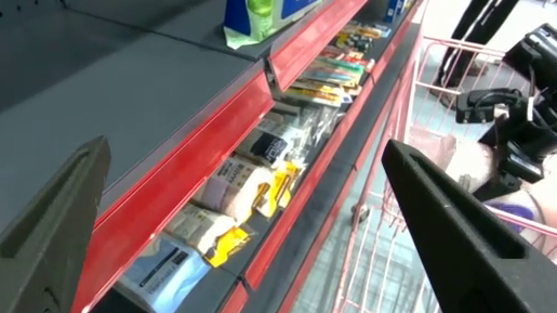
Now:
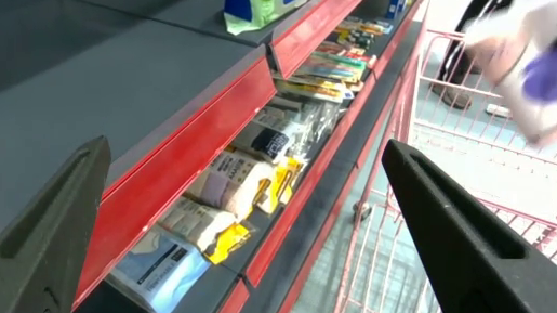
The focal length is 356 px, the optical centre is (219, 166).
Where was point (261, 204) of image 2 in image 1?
[260, 207]
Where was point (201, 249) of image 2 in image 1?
[202, 253]
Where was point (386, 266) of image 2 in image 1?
[384, 268]
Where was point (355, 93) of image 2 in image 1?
[353, 97]
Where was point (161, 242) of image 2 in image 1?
[162, 245]
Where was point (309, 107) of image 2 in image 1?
[308, 112]
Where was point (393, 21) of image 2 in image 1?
[391, 24]
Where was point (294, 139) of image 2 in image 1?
[293, 143]
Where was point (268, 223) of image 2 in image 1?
[267, 226]
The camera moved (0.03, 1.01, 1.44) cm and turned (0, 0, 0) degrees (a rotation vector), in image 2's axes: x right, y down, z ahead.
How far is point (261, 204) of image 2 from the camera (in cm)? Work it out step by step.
In image 1: (260, 207)
Lens distortion: small
With the camera's turn undone = (260, 207) rotated by (0, 0, 0) degrees = (260, 207)
Shift in y = 207 - 204 = 3 px, too small to triangulate
Depth by eye: about 73.9 cm
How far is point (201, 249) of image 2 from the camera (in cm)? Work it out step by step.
In image 1: (202, 253)
Lens distortion: small
With the camera's turn undone = (202, 253) rotated by (0, 0, 0) degrees = (202, 253)
Shift in y = 253 - 249 = 4 px, too small to triangulate
Depth by eye: about 63.6 cm
